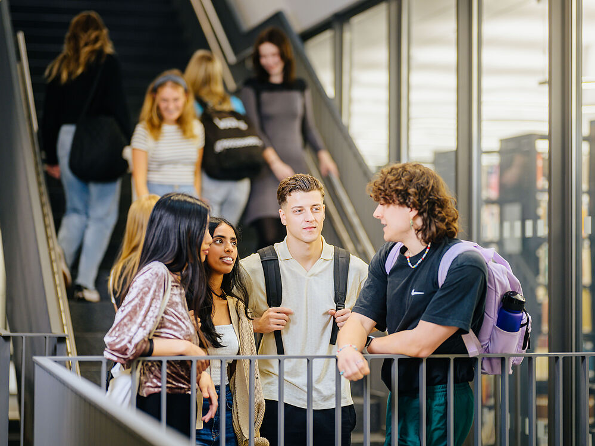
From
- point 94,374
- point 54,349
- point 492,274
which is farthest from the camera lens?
point 94,374

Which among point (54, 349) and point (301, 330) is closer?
point (301, 330)

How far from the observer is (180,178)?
5.93 meters

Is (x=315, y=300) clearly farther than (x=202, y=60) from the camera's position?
No

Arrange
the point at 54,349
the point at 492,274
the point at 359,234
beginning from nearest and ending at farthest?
the point at 492,274
the point at 54,349
the point at 359,234

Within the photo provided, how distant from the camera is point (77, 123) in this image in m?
6.05

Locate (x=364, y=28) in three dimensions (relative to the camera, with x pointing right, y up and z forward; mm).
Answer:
(766, 2222, 8910)

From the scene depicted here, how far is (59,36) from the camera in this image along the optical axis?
9836mm

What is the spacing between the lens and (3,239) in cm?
610

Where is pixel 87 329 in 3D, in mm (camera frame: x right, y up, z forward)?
(-1526, -775, 5688)

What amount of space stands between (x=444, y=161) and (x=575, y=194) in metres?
2.05

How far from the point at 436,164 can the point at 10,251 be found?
3.86m

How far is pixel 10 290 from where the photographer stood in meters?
5.86

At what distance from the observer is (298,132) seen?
21.7 ft

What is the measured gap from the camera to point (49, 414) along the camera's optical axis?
2754mm

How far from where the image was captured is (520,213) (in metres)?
5.99

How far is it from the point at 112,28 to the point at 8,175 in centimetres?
481

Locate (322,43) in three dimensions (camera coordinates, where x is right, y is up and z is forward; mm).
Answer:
(313, 2277, 9863)

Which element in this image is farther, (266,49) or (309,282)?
(266,49)

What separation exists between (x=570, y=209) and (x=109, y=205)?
3.39 metres

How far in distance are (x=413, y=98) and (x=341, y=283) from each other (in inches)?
193

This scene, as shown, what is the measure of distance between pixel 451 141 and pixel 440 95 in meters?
0.54

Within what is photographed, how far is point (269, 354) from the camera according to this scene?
3456 millimetres
